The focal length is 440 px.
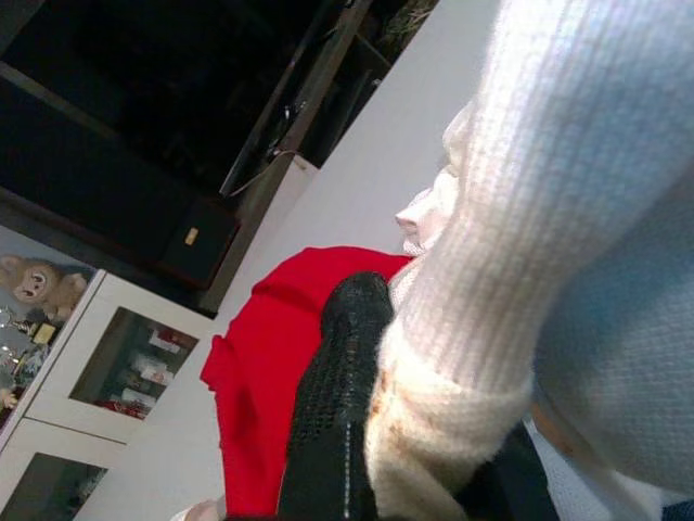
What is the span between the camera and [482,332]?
5.8 cm

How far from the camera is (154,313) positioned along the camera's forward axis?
3.587 ft

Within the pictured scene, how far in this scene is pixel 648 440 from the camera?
0.070m

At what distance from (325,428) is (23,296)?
1385 mm

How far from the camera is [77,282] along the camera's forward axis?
120.8cm

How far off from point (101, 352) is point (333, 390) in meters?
1.156

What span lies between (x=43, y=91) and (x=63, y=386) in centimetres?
72.3

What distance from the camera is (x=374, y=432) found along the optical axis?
57 mm

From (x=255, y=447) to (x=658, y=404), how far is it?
1.341 feet

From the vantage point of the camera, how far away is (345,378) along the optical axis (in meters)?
0.063

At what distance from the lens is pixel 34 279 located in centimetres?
115.8

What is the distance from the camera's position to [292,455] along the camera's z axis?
0.064 metres

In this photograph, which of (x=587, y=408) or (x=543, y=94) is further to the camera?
(x=587, y=408)

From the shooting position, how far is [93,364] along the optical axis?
1.034m

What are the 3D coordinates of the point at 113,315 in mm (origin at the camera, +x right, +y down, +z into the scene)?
(-562, 127, 1048)

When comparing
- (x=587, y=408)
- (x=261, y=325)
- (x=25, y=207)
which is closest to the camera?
(x=587, y=408)

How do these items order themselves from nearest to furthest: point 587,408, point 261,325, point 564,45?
1. point 564,45
2. point 587,408
3. point 261,325

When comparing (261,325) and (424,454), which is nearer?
(424,454)

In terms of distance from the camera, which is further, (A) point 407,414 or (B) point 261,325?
(B) point 261,325

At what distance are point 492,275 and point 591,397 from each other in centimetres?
3.4

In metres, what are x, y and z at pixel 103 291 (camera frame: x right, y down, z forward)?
(-0.582, 0.069, 1.041)

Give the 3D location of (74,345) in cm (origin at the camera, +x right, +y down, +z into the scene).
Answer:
(-62.9, 19.1, 100.5)

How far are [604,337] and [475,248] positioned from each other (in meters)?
0.028
